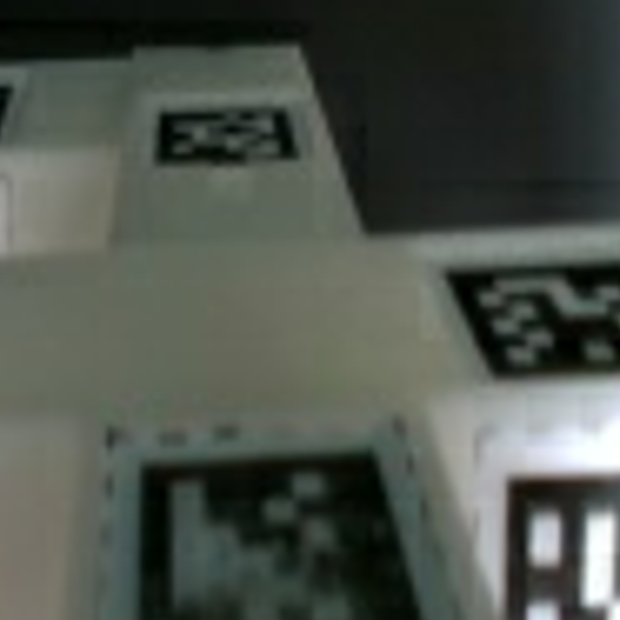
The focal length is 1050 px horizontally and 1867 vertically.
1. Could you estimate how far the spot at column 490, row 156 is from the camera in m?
0.200m
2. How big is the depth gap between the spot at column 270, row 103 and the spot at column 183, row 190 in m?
0.021m
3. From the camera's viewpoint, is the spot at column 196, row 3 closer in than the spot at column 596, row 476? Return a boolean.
false
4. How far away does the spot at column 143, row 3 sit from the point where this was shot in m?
0.188m
